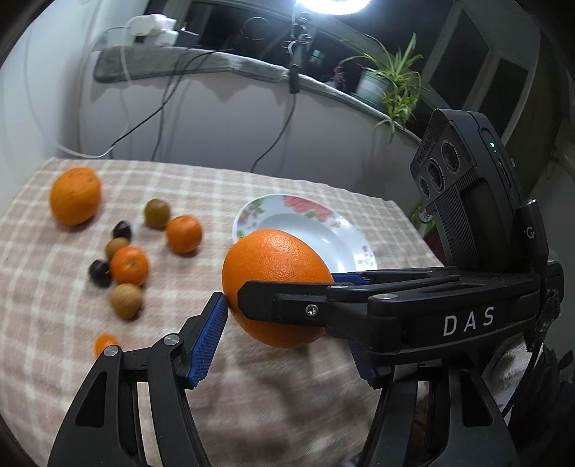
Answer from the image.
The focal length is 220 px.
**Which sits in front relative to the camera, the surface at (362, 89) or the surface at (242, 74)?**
The surface at (242, 74).

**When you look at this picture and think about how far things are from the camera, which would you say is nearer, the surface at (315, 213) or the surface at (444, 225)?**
The surface at (444, 225).

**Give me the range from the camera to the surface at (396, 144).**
577 mm.

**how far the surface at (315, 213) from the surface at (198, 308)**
201 mm.

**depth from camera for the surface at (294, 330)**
103 mm.

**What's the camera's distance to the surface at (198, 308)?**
178 mm.

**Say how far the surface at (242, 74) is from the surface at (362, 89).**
374 mm.

